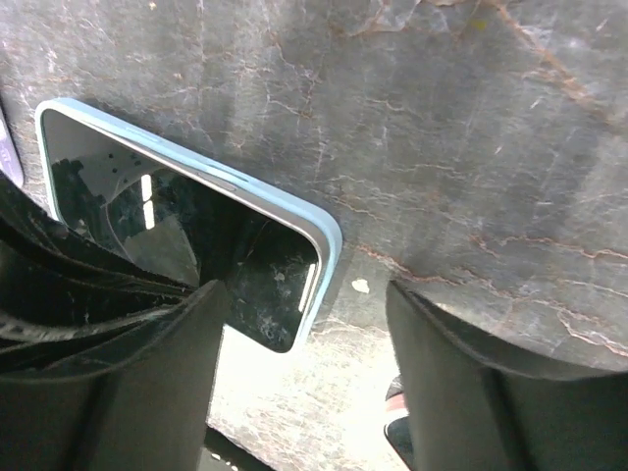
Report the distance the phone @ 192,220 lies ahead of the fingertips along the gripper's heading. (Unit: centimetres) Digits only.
3.0
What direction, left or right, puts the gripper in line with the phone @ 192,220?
left
